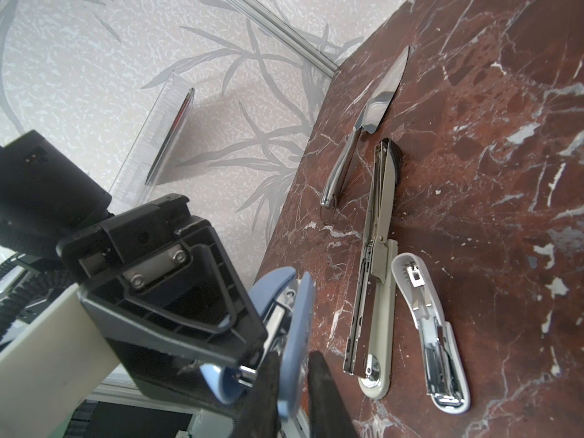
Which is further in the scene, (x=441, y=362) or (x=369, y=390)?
(x=369, y=390)

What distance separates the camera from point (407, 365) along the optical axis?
0.738 feet

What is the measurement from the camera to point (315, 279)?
415mm

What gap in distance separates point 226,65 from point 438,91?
595 millimetres

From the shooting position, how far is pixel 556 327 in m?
0.15

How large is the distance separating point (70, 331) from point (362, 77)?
62.2 centimetres

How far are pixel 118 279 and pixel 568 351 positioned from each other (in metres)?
0.25

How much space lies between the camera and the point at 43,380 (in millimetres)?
109

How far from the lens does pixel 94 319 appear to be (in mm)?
110

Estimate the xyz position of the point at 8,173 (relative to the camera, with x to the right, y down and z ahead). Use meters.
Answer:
(-0.160, -0.024, 0.138)

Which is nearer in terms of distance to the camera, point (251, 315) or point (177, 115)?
point (251, 315)

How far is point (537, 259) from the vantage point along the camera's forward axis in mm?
172

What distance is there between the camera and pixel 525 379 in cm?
15.6

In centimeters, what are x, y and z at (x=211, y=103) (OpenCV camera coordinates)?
(-22.9, -30.3, 69.4)

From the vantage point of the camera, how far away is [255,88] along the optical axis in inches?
28.97

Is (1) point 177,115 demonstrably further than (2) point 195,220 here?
Yes

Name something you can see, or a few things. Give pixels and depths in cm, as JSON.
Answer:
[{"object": "steel knife", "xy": [371, 110], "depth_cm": 42.1}, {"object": "blue stapler", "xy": [300, 315], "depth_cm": 10.7}]

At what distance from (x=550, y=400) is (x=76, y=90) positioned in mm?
884
